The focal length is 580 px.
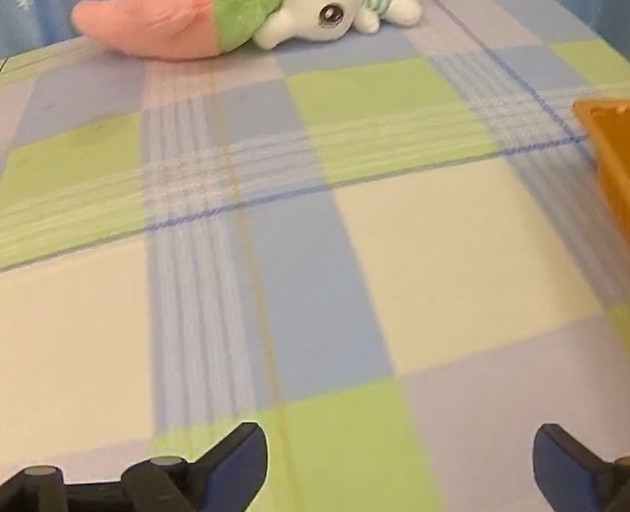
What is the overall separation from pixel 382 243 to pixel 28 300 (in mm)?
270

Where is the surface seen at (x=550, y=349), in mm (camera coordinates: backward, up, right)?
(-333, -57, 144)

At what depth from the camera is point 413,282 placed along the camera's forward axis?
379 mm

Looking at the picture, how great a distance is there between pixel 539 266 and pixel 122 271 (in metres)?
0.299

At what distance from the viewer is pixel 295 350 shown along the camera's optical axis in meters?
0.354

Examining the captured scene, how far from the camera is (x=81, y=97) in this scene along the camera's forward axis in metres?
0.596

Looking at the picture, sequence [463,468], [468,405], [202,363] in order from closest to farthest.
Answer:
[463,468], [468,405], [202,363]

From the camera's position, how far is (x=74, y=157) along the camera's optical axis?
0.519m

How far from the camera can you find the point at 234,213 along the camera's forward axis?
1.445 ft

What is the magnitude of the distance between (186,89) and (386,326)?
14.02 inches

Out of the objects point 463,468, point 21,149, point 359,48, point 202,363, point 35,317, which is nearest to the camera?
point 463,468

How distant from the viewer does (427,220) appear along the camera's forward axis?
1.374ft

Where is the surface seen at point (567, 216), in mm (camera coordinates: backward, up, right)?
(-409, 32, 189)

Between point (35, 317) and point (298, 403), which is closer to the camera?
point (298, 403)

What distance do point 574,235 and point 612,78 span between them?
259 millimetres

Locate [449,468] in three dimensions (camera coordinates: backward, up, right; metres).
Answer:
(-0.290, -0.114, 0.070)

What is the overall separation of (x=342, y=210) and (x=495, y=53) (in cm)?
29.2

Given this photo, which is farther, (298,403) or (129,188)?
(129,188)

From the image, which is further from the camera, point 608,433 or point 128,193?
point 128,193

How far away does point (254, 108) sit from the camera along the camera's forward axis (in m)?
0.536

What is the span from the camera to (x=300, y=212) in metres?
0.435

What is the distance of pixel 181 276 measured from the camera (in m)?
0.404
